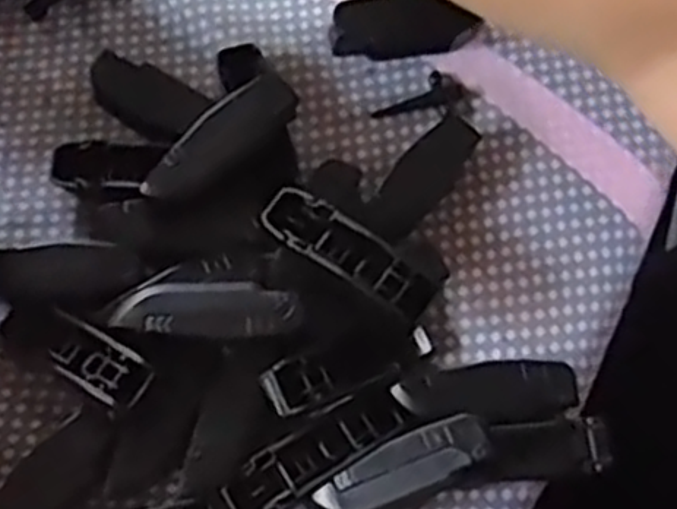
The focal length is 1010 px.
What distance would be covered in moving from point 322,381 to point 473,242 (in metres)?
0.076

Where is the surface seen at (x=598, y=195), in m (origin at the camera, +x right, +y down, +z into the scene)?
(0.086, -0.020, 0.345)

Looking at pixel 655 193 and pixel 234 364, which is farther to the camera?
pixel 655 193

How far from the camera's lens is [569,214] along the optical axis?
0.343 m

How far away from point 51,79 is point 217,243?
0.088 metres

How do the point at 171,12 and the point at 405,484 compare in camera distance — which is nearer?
the point at 405,484

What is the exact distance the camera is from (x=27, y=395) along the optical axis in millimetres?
308

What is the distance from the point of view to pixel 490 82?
354 mm

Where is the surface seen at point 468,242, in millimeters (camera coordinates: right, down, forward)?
(43, -4, 337)

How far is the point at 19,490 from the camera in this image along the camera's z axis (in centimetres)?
28.2

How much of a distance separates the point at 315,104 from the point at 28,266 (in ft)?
0.362

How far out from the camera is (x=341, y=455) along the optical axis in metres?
0.301

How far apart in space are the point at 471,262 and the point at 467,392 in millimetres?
48

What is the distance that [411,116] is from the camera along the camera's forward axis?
349 mm

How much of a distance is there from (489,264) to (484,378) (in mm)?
44

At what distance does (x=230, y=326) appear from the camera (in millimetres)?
288

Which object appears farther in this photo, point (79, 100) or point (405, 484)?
point (79, 100)

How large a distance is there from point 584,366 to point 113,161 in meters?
0.164

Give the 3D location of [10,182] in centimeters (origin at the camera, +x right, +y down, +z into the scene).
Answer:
(-10.9, -2.4, 32.9)

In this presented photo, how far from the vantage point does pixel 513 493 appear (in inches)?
12.39

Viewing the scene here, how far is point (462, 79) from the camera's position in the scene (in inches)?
13.90
